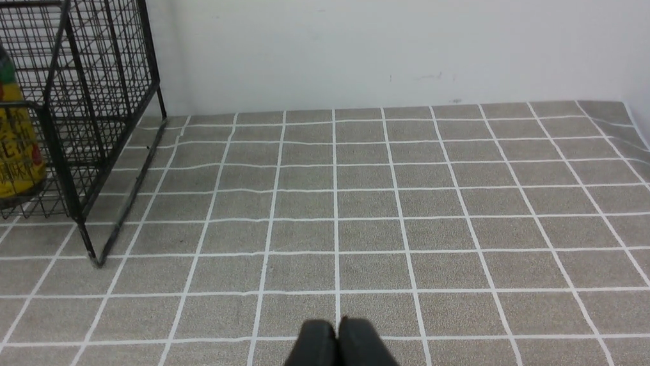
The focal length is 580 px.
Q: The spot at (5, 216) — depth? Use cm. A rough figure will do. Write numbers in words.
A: Forty-five centimetres.
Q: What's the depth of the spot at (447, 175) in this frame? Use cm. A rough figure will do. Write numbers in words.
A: Forty-eight centimetres.
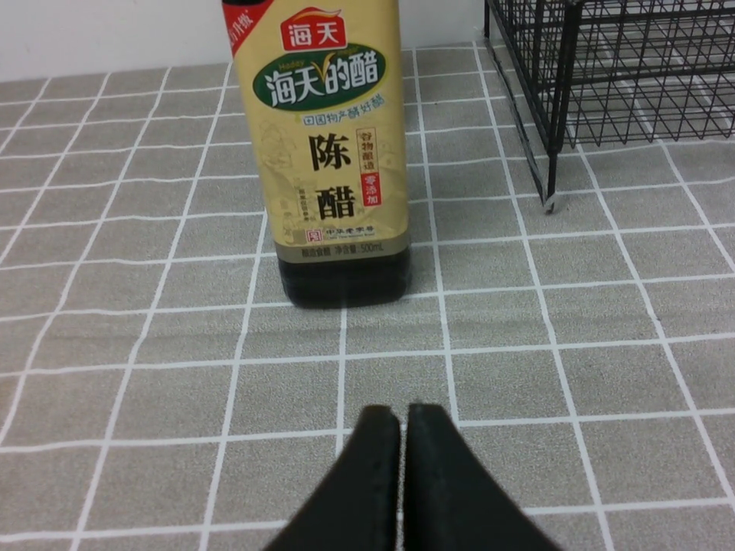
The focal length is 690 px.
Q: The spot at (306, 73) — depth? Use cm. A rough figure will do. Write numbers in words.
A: Twenty-six centimetres.
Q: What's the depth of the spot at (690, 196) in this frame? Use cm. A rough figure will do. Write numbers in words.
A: Thirty-eight centimetres.
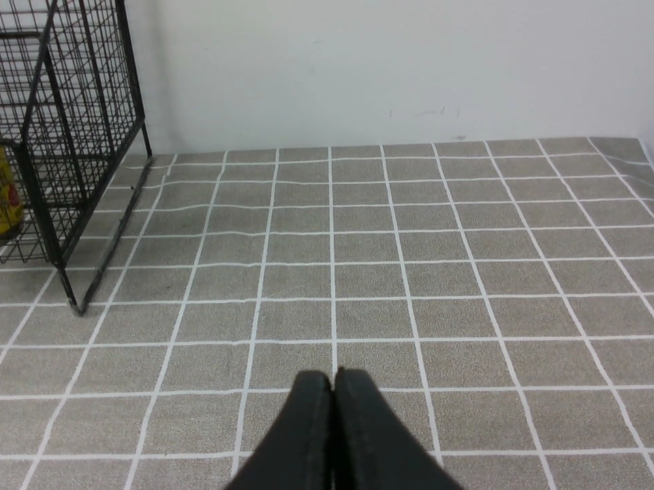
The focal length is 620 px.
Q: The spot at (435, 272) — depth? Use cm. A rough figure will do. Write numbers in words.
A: Forty-two centimetres.
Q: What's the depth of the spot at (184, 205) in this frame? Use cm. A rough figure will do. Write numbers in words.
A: Fifty-one centimetres.
